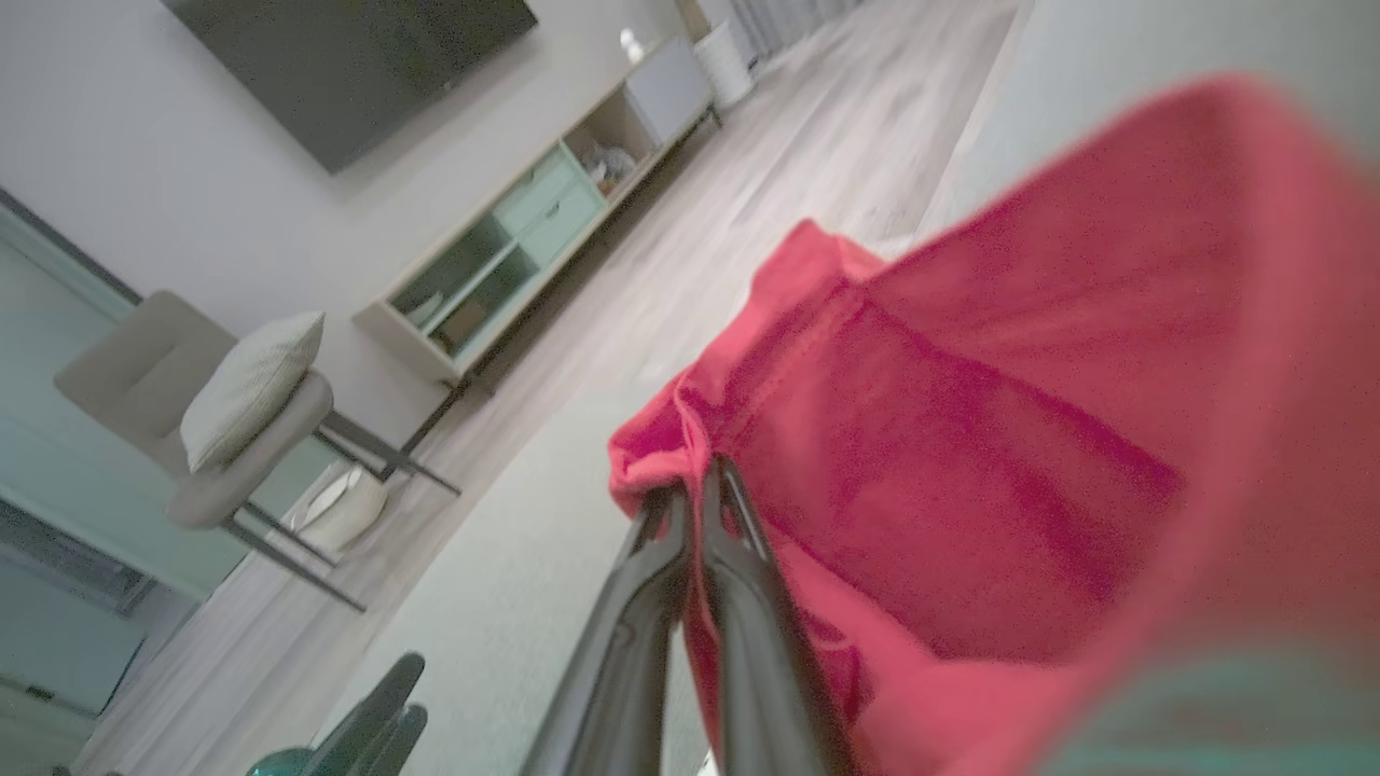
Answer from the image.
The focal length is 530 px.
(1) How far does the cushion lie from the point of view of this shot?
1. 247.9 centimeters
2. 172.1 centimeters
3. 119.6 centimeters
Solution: 3.
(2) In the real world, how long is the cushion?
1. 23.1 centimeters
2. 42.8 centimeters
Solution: 2.
